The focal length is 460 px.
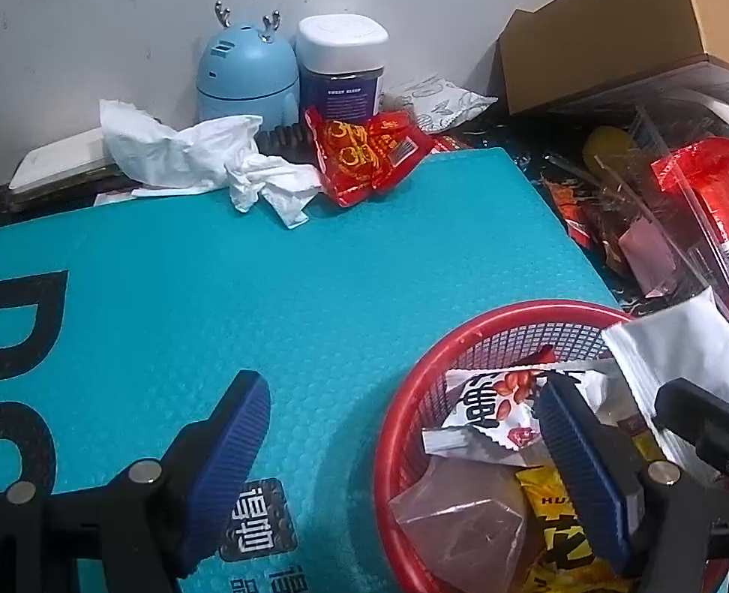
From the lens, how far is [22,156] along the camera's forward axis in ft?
1.091

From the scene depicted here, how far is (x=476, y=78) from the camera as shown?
0.428 m

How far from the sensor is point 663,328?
0.482ft

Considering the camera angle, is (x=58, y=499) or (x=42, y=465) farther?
(x=42, y=465)

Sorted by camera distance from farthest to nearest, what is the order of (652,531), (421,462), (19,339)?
(19,339) > (421,462) > (652,531)

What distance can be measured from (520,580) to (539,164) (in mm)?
357

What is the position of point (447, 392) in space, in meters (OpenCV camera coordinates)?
(0.035, 0.042, 0.195)

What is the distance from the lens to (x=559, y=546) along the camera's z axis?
0.443 feet

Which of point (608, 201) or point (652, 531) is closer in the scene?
point (652, 531)

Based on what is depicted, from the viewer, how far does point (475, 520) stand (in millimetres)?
148

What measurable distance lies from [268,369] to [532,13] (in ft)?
1.218

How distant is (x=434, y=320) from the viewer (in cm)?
27.7

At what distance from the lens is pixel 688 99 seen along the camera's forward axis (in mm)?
284

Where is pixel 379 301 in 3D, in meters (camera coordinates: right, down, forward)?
(0.009, 0.003, 0.282)

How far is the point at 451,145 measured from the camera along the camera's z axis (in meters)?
0.389

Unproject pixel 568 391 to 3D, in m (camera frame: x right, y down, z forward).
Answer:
(0.049, 0.024, 0.102)

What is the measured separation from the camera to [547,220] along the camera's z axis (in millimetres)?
331

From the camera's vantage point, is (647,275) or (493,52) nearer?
(647,275)

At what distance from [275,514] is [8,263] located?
265 mm

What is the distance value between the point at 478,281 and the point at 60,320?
0.276 m

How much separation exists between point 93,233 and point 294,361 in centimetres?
18.3

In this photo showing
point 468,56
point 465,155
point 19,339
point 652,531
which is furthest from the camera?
point 468,56

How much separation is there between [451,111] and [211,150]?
20.3cm
